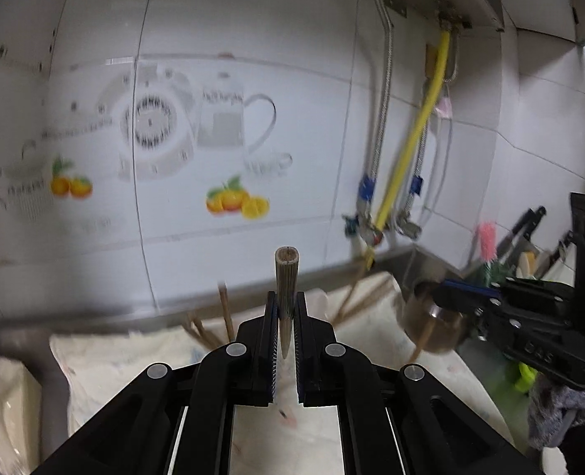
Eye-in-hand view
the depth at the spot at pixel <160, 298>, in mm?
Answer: Approx. 370 mm
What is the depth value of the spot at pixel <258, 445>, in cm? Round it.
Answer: Approx. 27 cm
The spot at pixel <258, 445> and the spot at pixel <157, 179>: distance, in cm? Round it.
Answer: Approx. 40 cm
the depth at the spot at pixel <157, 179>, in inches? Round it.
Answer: Approx. 12 in
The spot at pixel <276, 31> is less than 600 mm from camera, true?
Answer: Yes
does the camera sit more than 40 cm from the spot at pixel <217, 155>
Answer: No
